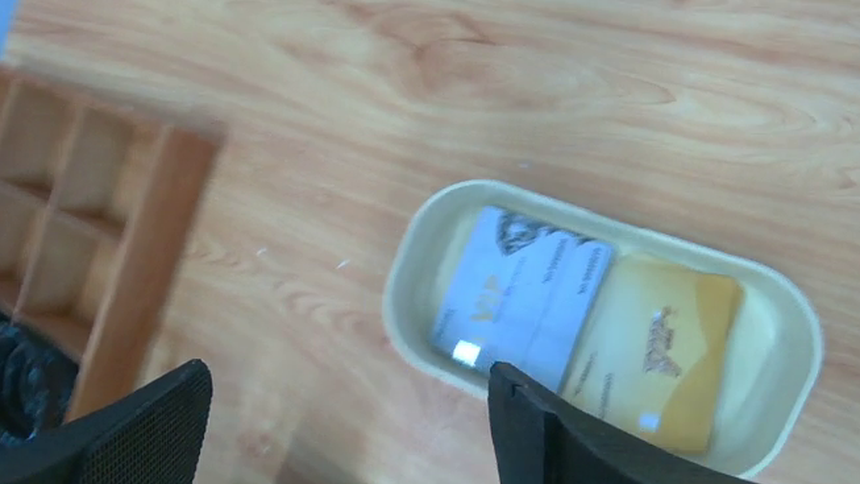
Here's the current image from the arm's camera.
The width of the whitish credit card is 73 millimeters.
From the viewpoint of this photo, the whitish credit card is 305 millimeters away.
